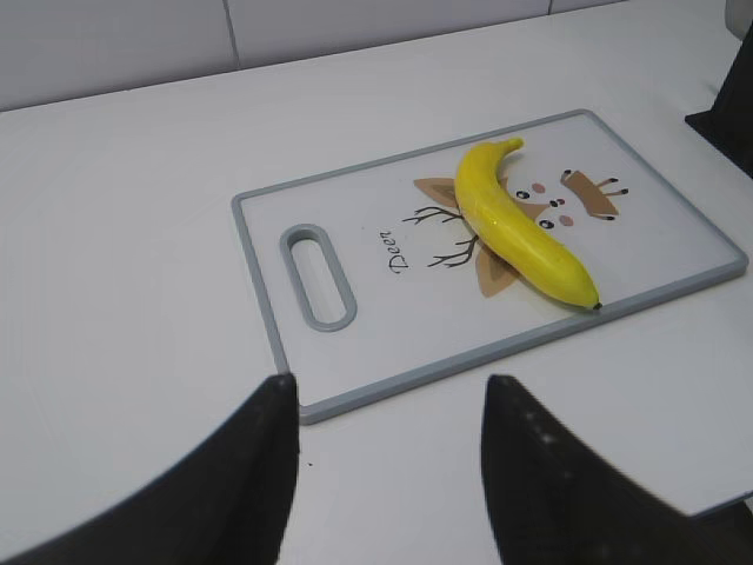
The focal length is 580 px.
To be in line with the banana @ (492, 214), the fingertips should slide eight centimetres to the right.
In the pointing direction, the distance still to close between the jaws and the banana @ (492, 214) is thirty-two centimetres.
